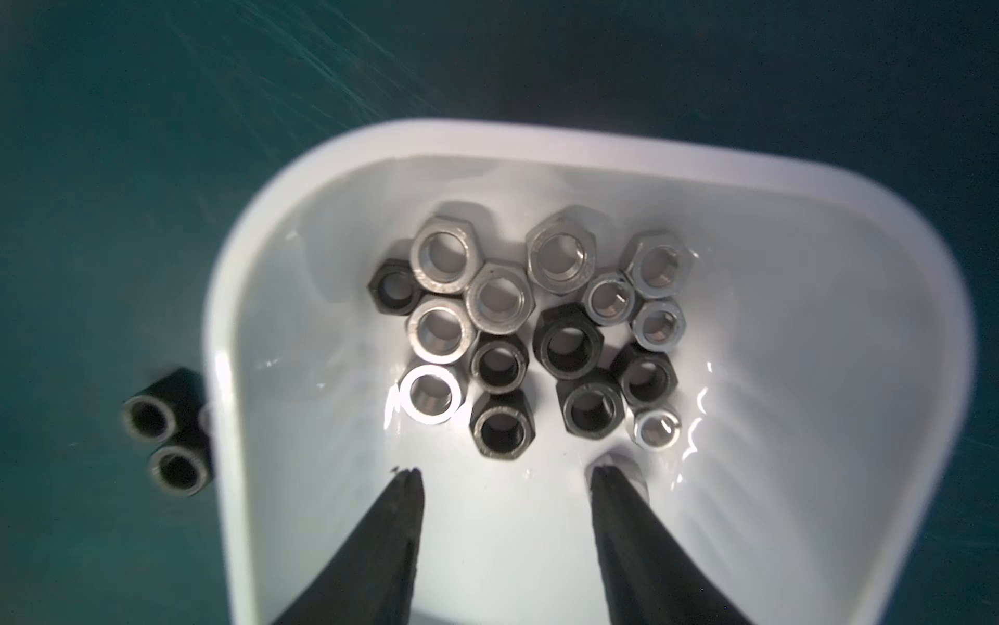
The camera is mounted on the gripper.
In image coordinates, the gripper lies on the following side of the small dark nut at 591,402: left.
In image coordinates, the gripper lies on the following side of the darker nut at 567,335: left.
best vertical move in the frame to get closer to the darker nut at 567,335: up
